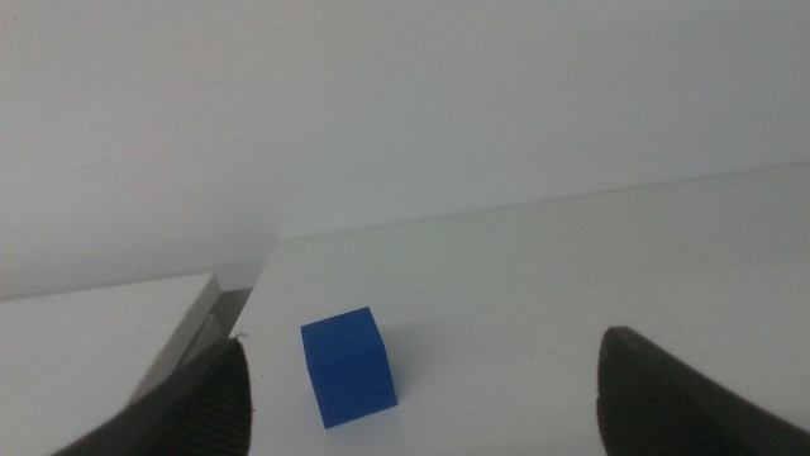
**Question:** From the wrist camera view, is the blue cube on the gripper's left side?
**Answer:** yes

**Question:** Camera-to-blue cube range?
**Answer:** approximately 358 millimetres

